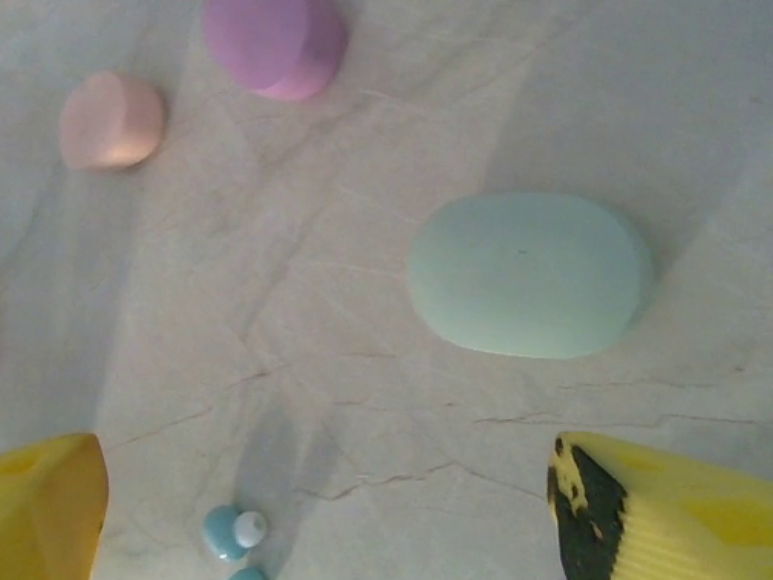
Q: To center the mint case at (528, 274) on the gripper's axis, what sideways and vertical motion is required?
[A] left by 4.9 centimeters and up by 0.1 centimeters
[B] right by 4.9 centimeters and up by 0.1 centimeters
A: B
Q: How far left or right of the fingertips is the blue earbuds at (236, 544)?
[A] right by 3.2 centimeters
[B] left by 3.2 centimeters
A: B
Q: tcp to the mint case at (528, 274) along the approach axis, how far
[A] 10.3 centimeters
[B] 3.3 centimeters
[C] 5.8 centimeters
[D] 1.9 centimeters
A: C
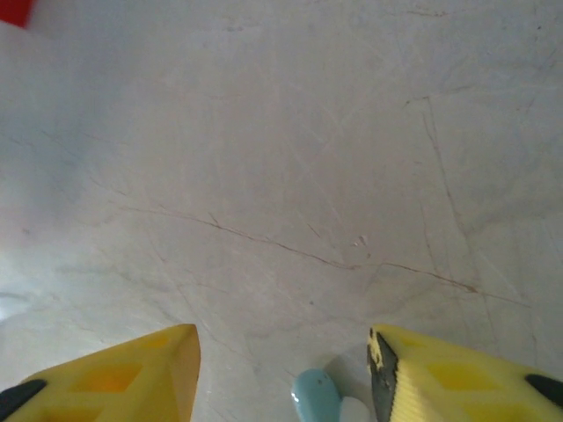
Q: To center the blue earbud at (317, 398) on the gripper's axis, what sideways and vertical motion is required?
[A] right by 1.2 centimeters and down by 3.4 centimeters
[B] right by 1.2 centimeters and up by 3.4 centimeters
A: A
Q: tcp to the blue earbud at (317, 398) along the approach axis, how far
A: 0.8 centimeters
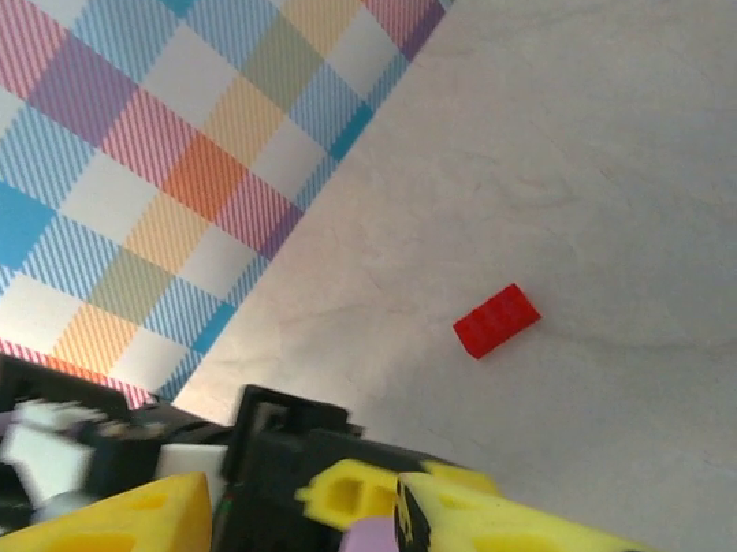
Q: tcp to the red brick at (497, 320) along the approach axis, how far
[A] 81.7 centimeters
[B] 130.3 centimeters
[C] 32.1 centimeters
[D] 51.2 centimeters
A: C
